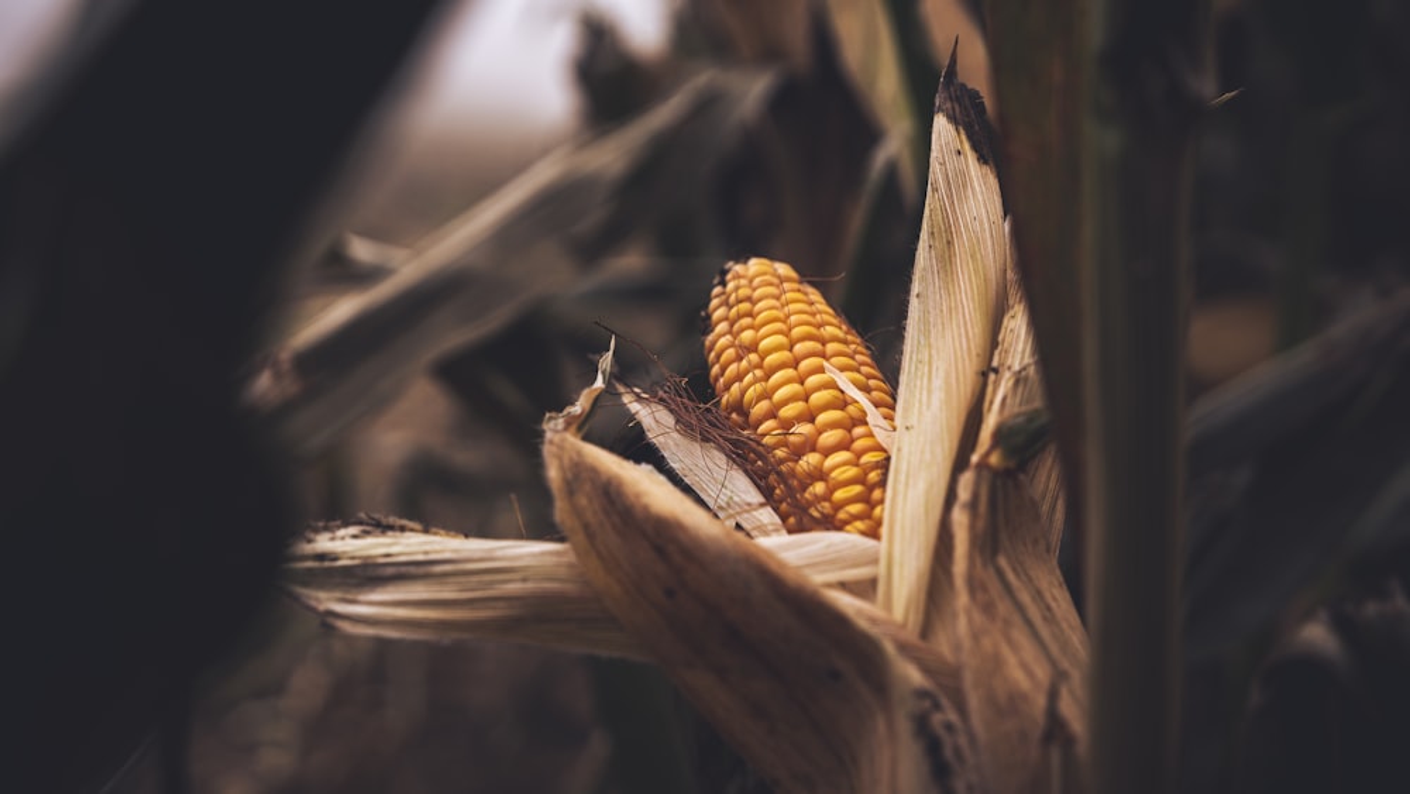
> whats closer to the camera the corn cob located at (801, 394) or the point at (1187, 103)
point at (1187, 103)
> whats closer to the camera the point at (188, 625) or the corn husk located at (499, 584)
point at (188, 625)
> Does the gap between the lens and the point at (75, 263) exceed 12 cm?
Yes
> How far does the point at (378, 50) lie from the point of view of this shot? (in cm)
22.6
